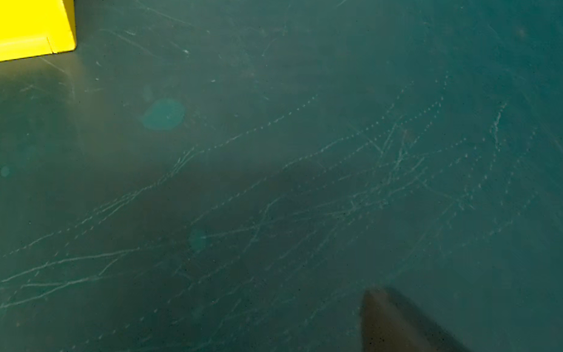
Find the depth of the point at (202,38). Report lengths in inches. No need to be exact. Close to 8 inches.
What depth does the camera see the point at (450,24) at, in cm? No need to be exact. Roughly 26 centimeters from the viewpoint.
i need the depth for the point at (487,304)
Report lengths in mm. 200 millimeters.
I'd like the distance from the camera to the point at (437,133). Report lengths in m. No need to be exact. About 0.22 meters from the camera.
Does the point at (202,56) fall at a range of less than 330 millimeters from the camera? yes
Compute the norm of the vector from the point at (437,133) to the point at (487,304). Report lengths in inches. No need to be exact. About 3 inches.
